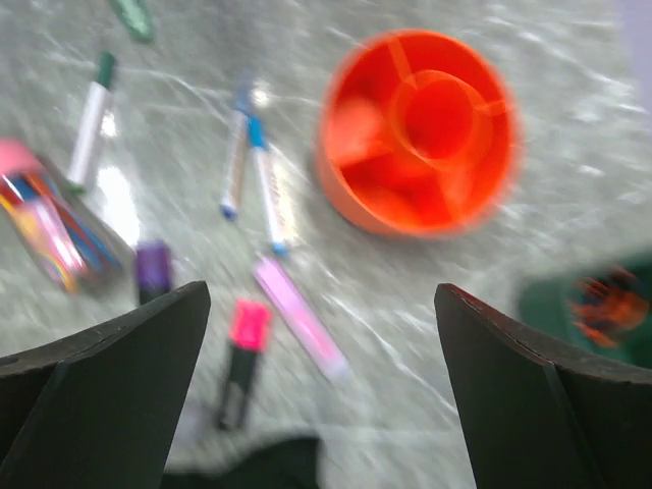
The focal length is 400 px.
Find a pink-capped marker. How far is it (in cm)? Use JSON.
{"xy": [270, 275], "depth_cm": 33.9}
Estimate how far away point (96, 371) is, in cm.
8.2
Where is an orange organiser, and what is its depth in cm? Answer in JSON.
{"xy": [449, 124], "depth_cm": 29.5}
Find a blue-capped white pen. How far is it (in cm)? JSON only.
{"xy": [257, 137], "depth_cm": 35.3}
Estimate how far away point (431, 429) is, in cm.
36.2
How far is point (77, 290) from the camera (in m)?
0.319
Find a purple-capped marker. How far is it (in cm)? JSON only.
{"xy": [153, 254], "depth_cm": 31.9}
